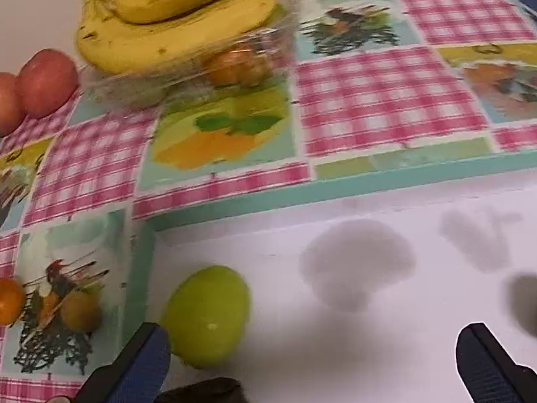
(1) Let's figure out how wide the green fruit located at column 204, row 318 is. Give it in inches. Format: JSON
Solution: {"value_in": 1.4}
